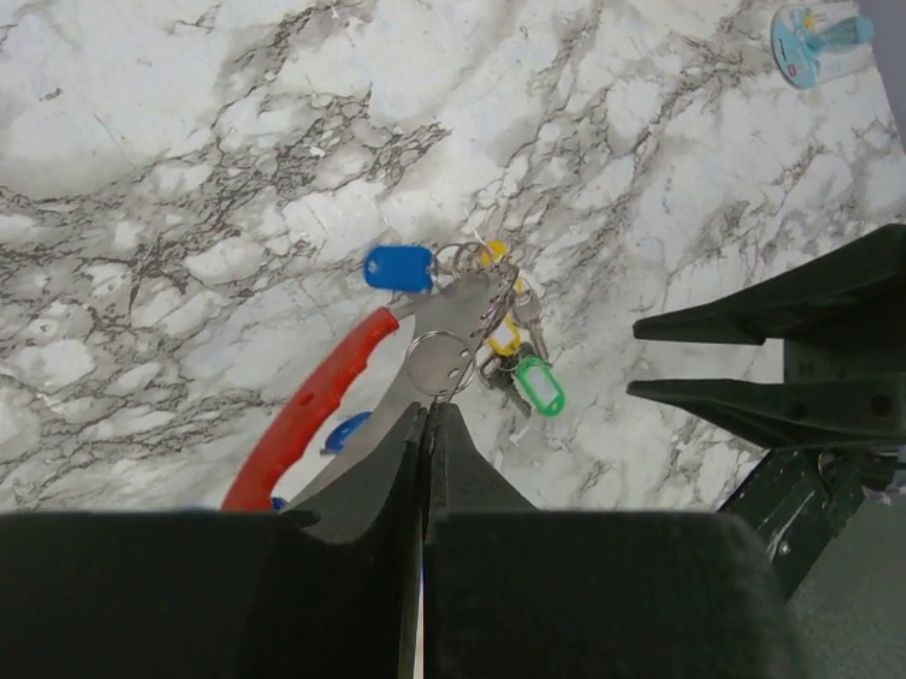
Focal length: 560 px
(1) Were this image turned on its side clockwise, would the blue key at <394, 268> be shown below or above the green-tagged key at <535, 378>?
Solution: Above.
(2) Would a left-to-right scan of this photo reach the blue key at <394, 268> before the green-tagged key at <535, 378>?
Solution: Yes.
